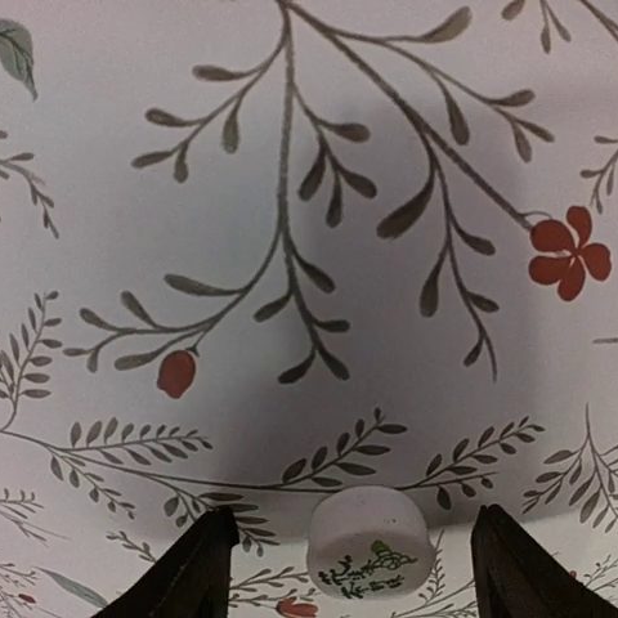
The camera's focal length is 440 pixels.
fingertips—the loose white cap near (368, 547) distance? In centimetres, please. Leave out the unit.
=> 1.6
